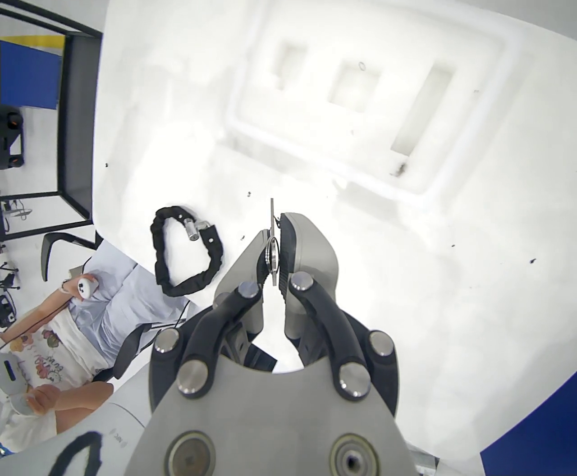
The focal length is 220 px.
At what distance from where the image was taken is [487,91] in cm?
20.7

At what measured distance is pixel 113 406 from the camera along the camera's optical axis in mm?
378

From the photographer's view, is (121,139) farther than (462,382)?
Yes

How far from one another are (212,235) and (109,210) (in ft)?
1.143

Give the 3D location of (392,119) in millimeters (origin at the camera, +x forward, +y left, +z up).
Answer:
(249, -131, 129)

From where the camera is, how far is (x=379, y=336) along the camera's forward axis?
2.84 inches

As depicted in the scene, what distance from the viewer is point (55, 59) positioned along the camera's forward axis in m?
1.331

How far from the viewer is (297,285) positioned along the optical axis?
8.0 cm

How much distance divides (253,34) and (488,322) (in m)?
0.507

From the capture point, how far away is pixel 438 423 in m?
0.323

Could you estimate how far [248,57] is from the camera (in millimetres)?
291

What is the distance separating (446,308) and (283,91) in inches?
14.85

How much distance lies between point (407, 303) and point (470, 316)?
83 millimetres

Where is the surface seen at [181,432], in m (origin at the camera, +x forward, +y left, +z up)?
(0.049, 0.024, -0.049)

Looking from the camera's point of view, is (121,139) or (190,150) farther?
(121,139)

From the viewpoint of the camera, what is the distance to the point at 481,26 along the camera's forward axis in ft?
0.630

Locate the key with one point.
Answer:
(271, 215)

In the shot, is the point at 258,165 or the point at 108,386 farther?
the point at 108,386
